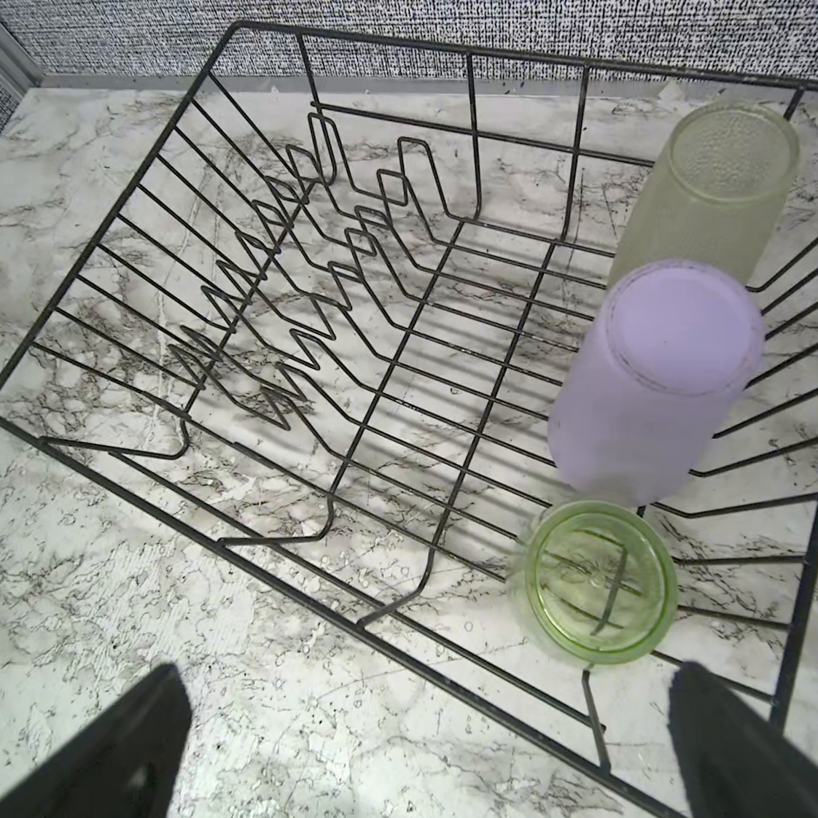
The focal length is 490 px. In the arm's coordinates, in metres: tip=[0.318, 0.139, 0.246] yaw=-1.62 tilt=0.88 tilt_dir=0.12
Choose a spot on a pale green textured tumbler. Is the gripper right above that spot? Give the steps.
Pale green textured tumbler: at (704, 216)
Where the gripper would land: (494, 653)
Error right in the picture ≈ 0.119 m
Error up in the picture ≈ 0.181 m
Picture right, in the arm's axes = (cos(yaw), sin(yaw)) = (cos(-1.62), sin(-1.62)) = (-0.049, -0.999)
Picture up, in the arm's axes = (-sin(yaw), cos(yaw)) = (0.999, -0.049)
Move = error right × picture right + error up × picture up = 0.119 × (-0.049, -0.999) + 0.181 × (0.999, -0.049) = (0.175, -0.128) m
Goal = tip + move = (0.318, 0.139) + (0.175, -0.128) = (0.493, 0.011) m
Distance to move = √(0.175² + (-0.128)²) = 0.217 m
Lined up (within 0.02 m)? 0.217 ≥ 0.02, so no
